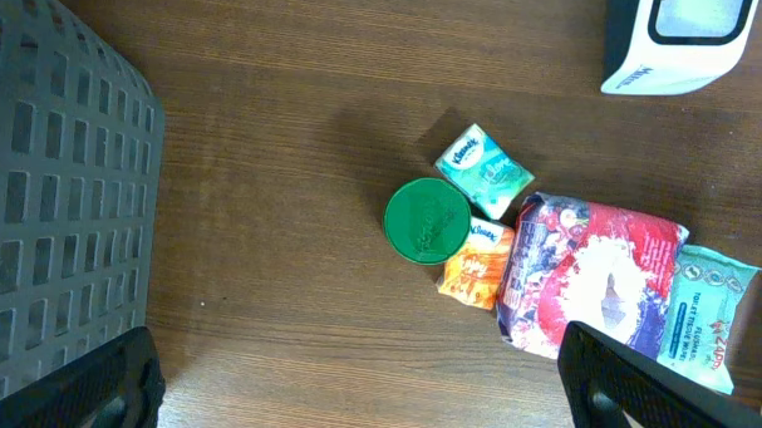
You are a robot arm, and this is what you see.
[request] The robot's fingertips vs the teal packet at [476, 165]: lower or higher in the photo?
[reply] Lower.
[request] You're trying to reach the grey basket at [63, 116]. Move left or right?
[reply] Left.
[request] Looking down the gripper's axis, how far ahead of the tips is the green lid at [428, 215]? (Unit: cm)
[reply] About 20.4 cm.
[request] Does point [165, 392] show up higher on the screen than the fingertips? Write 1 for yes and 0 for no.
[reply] 0.
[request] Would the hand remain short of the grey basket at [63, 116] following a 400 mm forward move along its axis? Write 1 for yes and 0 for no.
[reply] 0
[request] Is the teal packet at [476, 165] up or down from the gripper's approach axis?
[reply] Down.
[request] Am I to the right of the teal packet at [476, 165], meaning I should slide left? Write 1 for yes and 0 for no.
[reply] 0
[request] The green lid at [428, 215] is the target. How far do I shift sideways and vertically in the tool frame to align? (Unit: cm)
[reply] Right: 5.0 cm, down: 7.2 cm.
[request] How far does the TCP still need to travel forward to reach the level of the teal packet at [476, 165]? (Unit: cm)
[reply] About 26.8 cm.
